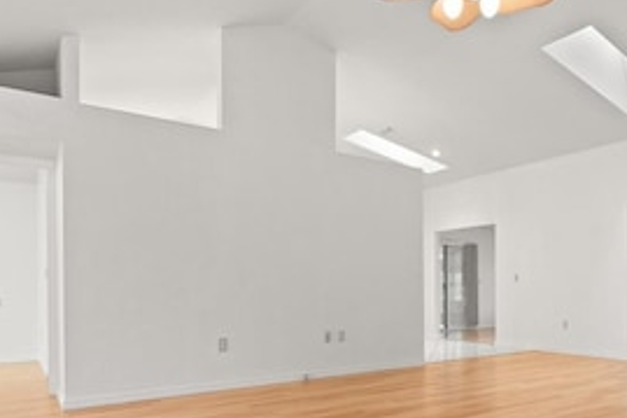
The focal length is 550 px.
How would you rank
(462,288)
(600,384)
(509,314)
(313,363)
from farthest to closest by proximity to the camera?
(462,288) > (509,314) > (313,363) > (600,384)

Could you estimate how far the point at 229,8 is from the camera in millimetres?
5477

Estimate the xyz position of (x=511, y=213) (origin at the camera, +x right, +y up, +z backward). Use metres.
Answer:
(3.29, -0.10, -8.58)

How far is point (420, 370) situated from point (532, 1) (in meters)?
4.06

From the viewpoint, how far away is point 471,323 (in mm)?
12462

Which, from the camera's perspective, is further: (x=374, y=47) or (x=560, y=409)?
(x=374, y=47)

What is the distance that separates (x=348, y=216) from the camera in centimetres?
624

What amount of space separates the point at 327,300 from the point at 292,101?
212 cm

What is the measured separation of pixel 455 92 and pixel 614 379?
393cm

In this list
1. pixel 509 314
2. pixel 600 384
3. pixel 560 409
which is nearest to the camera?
pixel 560 409

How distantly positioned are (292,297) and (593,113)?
4.33 metres

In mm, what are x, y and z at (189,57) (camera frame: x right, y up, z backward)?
(-1149, 1455, -6189)

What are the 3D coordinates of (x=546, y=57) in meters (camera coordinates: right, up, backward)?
(2.56, 1.59, -5.86)

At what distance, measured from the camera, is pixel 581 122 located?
681 cm

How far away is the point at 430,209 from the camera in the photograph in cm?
1033

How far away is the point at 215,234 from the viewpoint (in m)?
5.47

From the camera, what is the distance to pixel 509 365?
6240mm

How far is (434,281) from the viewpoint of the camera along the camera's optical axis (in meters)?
10.4

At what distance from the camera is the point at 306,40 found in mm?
6330

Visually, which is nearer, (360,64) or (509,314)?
(360,64)

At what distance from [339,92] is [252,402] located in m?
4.48

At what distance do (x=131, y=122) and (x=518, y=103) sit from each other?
176 inches

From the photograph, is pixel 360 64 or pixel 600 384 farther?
pixel 360 64
